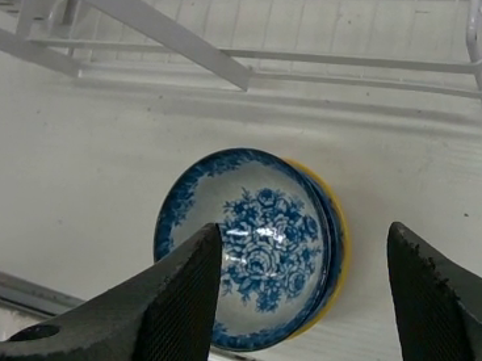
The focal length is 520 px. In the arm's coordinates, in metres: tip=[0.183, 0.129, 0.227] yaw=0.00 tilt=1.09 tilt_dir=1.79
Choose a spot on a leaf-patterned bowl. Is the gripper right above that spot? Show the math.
Leaf-patterned bowl: at (268, 212)
Going straight down, the gripper lands at: (431, 238)
Error right in the picture ≈ -0.099 m
Error up in the picture ≈ 0.017 m
Picture right, in the arm's axes = (cos(yaw), sin(yaw)) = (cos(0.00), sin(0.00)) = (1.000, 0.000)
Picture up, in the arm's axes = (-sin(yaw), cos(yaw)) = (0.000, 1.000)
Move = error right × picture right + error up × picture up = -0.099 × (1.000, 0.000) + 0.017 × (0.000, 1.000) = (-0.099, 0.017) m
New position = tip + move = (0.183, 0.129) + (-0.099, 0.017) = (0.084, 0.146) m
Distance to move = √((-0.099)² + 0.017²) = 0.100 m
Lined up (within 0.02 m)? 0.100 ≥ 0.02, so no
